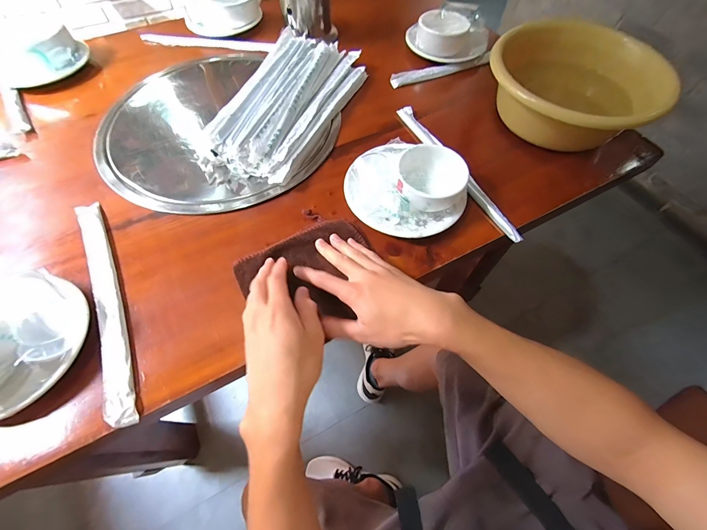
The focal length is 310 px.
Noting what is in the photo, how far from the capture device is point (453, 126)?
589 mm

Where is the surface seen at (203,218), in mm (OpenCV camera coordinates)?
(-203, -63, 425)

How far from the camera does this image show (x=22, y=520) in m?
0.809

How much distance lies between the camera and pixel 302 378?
266 mm

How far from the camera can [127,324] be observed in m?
0.355

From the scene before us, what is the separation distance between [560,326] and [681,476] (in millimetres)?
1142

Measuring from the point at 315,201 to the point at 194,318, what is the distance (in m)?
0.214

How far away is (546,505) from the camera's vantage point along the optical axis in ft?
1.371

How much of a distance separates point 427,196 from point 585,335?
1210 millimetres

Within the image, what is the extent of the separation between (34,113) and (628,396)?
955 mm

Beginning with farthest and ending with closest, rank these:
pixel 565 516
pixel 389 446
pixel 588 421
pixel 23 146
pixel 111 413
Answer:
pixel 389 446 > pixel 23 146 > pixel 565 516 > pixel 111 413 > pixel 588 421

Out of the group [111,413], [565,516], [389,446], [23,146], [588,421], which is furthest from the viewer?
[389,446]

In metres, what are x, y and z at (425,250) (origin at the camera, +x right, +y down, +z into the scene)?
(0.094, -0.019, 0.407)

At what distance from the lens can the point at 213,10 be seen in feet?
2.010

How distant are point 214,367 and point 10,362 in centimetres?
18.3

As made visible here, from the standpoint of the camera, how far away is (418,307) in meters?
0.300

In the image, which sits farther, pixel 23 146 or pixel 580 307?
pixel 580 307

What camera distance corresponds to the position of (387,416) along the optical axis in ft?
3.098

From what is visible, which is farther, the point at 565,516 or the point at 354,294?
the point at 565,516

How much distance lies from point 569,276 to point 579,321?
0.573 feet

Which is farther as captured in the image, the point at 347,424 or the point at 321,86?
the point at 347,424

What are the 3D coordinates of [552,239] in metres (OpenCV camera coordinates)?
(0.756, -0.095, 1.194)

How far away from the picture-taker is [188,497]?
87.8cm
